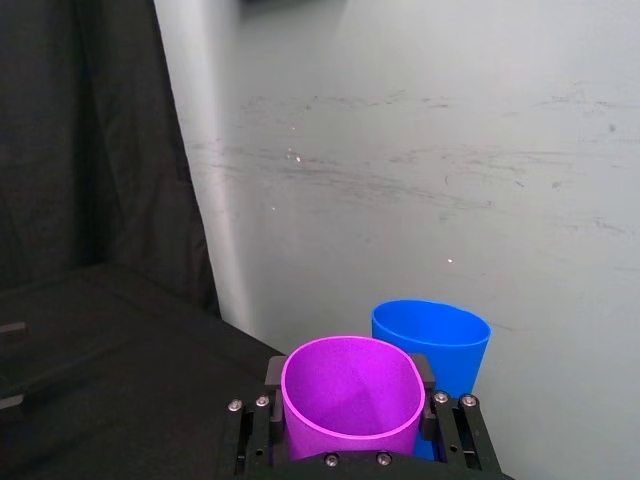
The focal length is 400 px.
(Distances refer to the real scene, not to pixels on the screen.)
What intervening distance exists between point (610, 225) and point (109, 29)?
2.889 feet

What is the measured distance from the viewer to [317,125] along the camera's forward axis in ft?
2.37

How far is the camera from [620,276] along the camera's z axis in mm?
484

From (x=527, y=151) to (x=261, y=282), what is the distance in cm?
67.8

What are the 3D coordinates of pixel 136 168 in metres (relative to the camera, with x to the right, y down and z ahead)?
(-0.391, -0.155, 0.839)

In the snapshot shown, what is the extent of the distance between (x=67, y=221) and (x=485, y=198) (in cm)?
74.3

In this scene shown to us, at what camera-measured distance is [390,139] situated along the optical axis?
63.4 centimetres

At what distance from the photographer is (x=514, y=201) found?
1.766 feet

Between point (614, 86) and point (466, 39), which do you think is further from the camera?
point (466, 39)

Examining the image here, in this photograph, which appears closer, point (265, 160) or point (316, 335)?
point (265, 160)

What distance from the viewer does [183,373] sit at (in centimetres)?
46.0

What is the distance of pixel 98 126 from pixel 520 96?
29.31 inches

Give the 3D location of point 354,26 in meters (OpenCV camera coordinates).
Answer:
(0.055, -0.337, 0.616)

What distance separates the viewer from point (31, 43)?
2.138ft

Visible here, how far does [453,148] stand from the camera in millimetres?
573

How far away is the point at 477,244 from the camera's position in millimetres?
593
